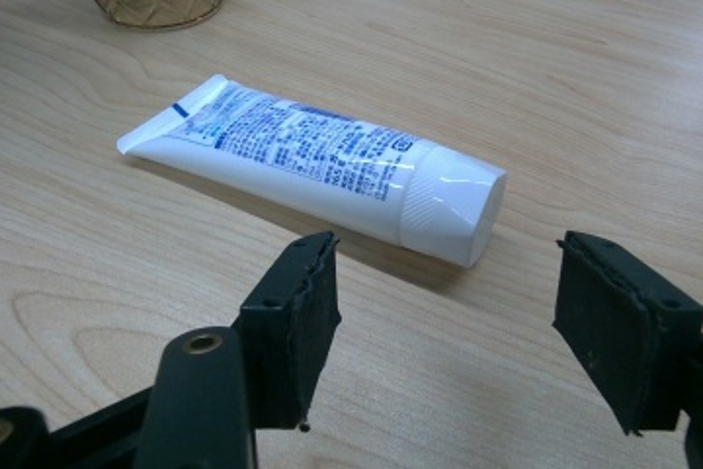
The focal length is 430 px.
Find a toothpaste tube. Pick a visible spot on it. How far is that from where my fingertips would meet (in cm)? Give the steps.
Where the fingertips would meet: at (444, 259), depth ≈ 11.2 cm
Toothpaste tube: at (321, 155), depth ≈ 14.7 cm
Forward = object depth − fingertip depth = 14.7 − 11.2 = 3.5 cm
Right of the fingertips ≈ -4.0 cm
Down from the fingertips ≈ -3.4 cm
Straight-line distance = √(forward² + right² + down²) = √(3.5² + (-4.0)² + (-3.4)²) = 6.3 cm
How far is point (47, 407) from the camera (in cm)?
12.3
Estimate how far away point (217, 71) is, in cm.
22.6
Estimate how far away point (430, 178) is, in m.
0.14
